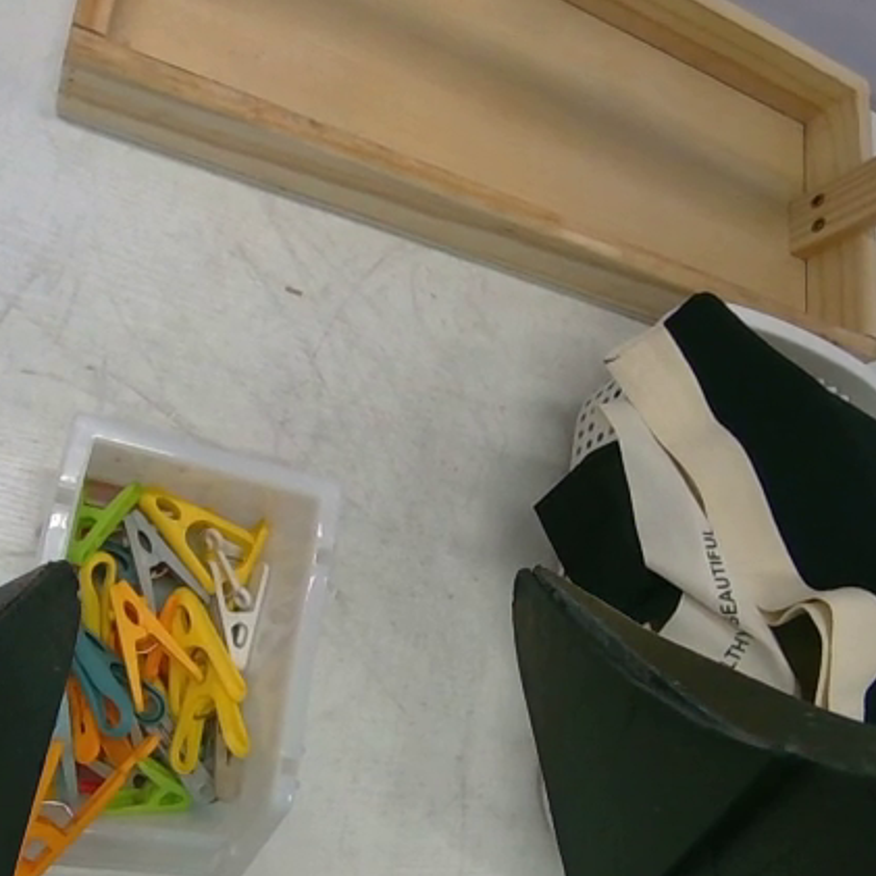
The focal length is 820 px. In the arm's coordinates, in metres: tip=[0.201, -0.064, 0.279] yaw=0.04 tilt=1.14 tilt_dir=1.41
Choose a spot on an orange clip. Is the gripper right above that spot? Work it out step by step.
Orange clip: pixel (138, 625)
Spot straight below the gripper: (111, 627)
Gap right in the image ≈ 0.011 m
Gap up in the image ≈ 0.001 m
Image right, in the arm's axes = (cos(yaw), sin(yaw)) = (cos(0.04), sin(0.04)) = (0.999, 0.040)
Image up, in the arm's axes = (-sin(yaw), cos(yaw)) = (-0.040, 0.999)
Move = gap right · image right + gap up · image up = 0.011 · (0.999, 0.040) + 0.001 · (-0.040, 0.999) = (0.011, 0.001) m
New position = tip + move = (0.201, -0.064) + (0.011, 0.001) = (0.212, -0.063) m
Distance to move = √(0.011² + 0.001²) = 0.011 m
Lined up (within 0.02 m)? 0.011 < 0.02, so yes
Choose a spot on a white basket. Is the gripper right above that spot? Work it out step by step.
White basket: pixel (213, 841)
Spot straight below the gripper: (111, 627)
Gap right in the image ≈ 0.048 m
Gap up in the image ≈ -0.090 m
Image right, in the arm's axes = (cos(yaw), sin(yaw)) = (cos(0.04), sin(0.04)) = (0.999, 0.040)
Image up, in the arm's axes = (-sin(yaw), cos(yaw)) = (-0.040, 0.999)
Move = gap right · image right + gap up · image up = 0.048 · (0.999, 0.040) + (-0.090) · (-0.040, 0.999) = (0.052, -0.088) m
New position = tip + move = (0.201, -0.064) + (0.052, -0.088) = (0.253, -0.152) m
Distance to move = √(0.052² + (-0.088)²) = 0.102 m
Lined up (within 0.02 m)? 0.102 ≥ 0.02, so no
